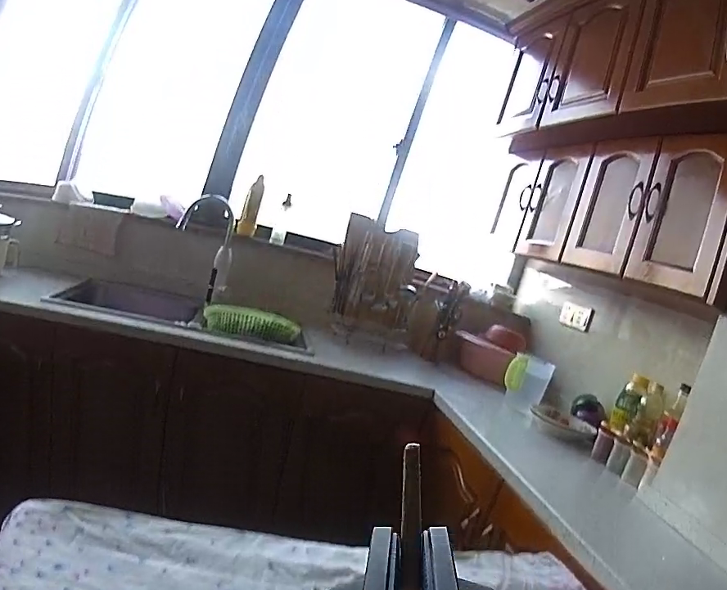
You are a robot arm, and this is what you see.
1. Pixel (205, 425) or pixel (183, 271): which one is nearer the camera?
Pixel (205, 425) is nearer the lens.
2. Which sits closer to the camera, pixel (59, 226) or pixel (620, 240), in this frame?
That would be pixel (620, 240).
3. Range to pixel (75, 258), in feet?
It's about 5.8 ft away.
4. Could you tell me how far apart pixel (620, 240) and pixel (59, 226) really are, in feet?
My estimate is 6.5 ft.
